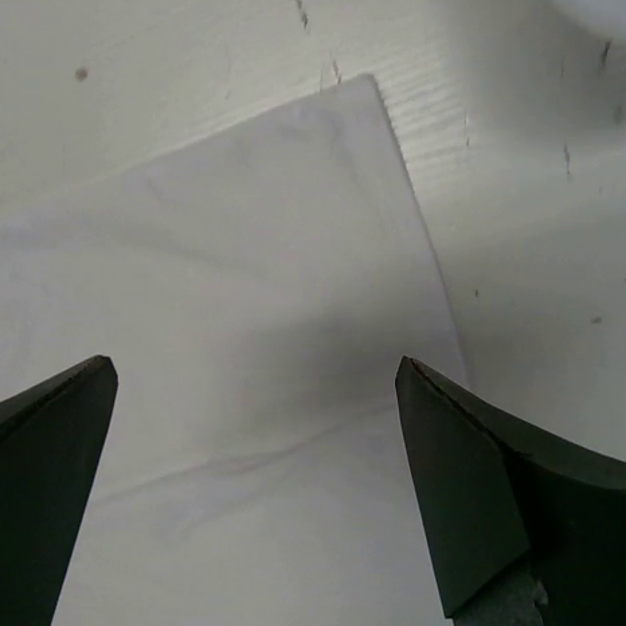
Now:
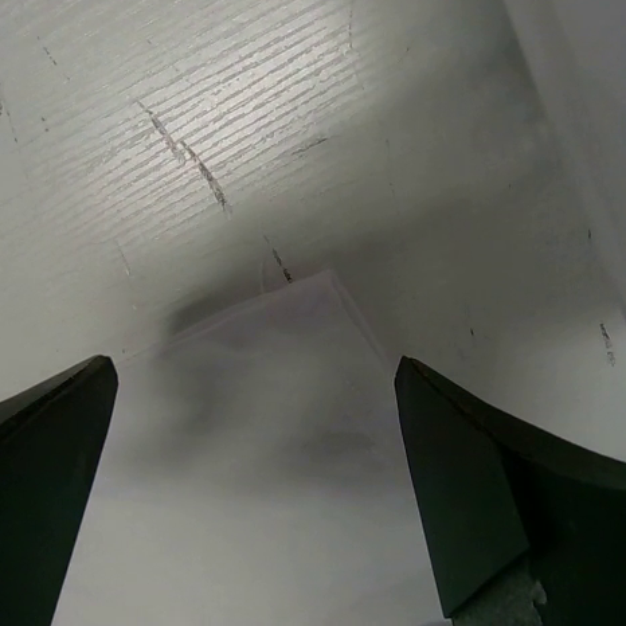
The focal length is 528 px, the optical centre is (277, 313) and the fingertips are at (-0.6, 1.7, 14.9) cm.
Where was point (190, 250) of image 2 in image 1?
[274, 54]
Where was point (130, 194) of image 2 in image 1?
[241, 8]
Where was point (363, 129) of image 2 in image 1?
out of view
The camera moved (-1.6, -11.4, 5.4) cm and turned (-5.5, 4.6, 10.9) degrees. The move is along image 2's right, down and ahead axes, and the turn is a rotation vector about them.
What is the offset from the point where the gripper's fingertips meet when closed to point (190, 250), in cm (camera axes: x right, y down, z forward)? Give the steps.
Same point in image 1: (274, 54)
Lens distortion: small
Corrected for the turn = (274, 54) rotated by (5.5, -4.6, -10.9) degrees = (173, -4)
Parallax in y = -4 − 250 = -254 px
Pixels from centre = -4 − 313 = -317 px
Depth = (focal length × move down − pixels from centre × move ahead) / parallax = (528 × (-11.4) − (-317) × 5.4) / (-254) = (-6019.2 − (-1711.8)) / (-254) = -4307.4 / (-254) = 17.0 cm
Right of the camera = (x − centre x) × depth / focal length = (190 − 277) × 17.0 / 528 = -2.8 cm
Down from the camera = (y − centre y) × depth / focal length = (250 − 313) × 17.0 / 528 = -2.0 cm
Offset = (right, down, depth) − fingertips = (-2.8, -2.0, 17.0) − (-0.6, 1.7, 14.9) = (-2.2, -3.7, 2.1) cm
Between the fingers? no
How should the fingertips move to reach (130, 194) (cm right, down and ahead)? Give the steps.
Same point in image 1: (241, 8)
Lens distortion: small
Corrected for the turn = (241, 8) rotated by (5.5, -4.6, -10.9) degrees = (128, -51)
Parallax in y = -51 − 194 = -245 px
Pixels from centre = -51 − 313 = -364 px
Depth = (focal length × move down − pixels from centre × move ahead) / parallax = (528 × (-11.4) − (-364) × 5.4) / (-245) = (-6019.2 − (-1965.6)) / (-245) = -4053.6 / (-245) = 16.5 cm
Right of the camera = (x − centre x) × depth / focal length = (130 − 277) × 16.5 / 528 = -4.6 cm
Down from the camera = (y − centre y) × depth / focal length = (194 − 313) × 16.5 / 528 = -3.7 cm
Offset = (right, down, depth) − fingertips = (-4.6, -3.7, 16.5) − (-0.6, 1.7, 14.9) = (-4.0, -5.4, 1.6) cm
Between the fingers? no
